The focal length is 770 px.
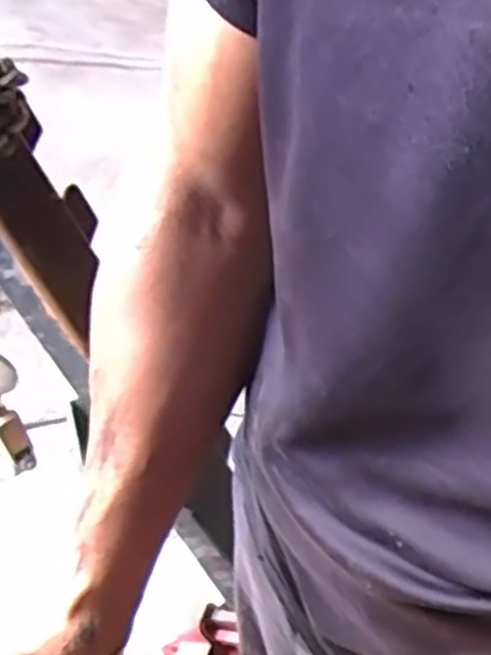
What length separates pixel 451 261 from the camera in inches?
9.33

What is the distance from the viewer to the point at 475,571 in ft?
0.958

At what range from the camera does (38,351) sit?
1.811 metres

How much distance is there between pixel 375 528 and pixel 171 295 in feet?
0.526

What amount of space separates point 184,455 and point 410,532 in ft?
0.540

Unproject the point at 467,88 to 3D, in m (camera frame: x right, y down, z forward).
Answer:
(0.059, -0.061, 0.210)

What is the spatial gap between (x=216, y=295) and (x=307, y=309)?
0.126 meters

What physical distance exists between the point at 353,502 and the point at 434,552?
4.1 centimetres

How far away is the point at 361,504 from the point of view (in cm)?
31.7

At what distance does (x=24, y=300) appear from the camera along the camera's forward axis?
0.932 m

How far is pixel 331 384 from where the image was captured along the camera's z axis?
11.25 inches

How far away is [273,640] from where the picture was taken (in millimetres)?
649

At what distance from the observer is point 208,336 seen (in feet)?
1.360

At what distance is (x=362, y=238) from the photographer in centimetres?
25.3

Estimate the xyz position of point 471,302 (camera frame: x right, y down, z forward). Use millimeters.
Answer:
(72, -8, 242)

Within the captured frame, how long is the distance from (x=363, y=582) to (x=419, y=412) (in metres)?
0.099

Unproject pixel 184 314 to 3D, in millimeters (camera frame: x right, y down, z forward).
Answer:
(-29, -4, 409)

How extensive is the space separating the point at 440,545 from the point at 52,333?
70.5 cm
